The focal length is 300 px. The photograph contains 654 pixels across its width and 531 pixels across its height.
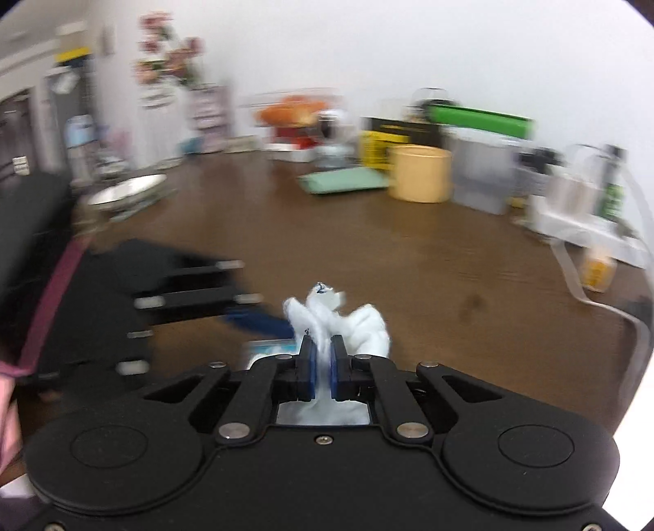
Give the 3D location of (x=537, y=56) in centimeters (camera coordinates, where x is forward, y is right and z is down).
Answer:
(34.5, 39.1, -38.5)

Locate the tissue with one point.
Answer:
(339,319)

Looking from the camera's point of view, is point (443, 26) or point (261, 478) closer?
point (261, 478)

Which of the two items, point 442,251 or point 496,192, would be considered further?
point 496,192

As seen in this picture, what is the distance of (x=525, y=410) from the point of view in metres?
0.053

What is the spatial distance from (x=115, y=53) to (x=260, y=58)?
175.7cm

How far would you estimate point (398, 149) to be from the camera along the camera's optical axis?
1.521ft

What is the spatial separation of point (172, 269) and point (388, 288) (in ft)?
0.616

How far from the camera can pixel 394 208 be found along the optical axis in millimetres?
431

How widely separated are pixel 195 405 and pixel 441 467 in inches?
2.14

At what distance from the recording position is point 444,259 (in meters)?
0.312

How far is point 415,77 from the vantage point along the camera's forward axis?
0.527 m

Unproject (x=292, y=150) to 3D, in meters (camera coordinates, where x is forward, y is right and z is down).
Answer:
(0.686, -0.074, -0.278)

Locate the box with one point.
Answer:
(270, 349)

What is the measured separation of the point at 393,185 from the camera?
47.2cm

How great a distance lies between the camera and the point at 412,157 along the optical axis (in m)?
0.416

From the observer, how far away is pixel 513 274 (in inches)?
11.02

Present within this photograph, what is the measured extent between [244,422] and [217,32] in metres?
1.164
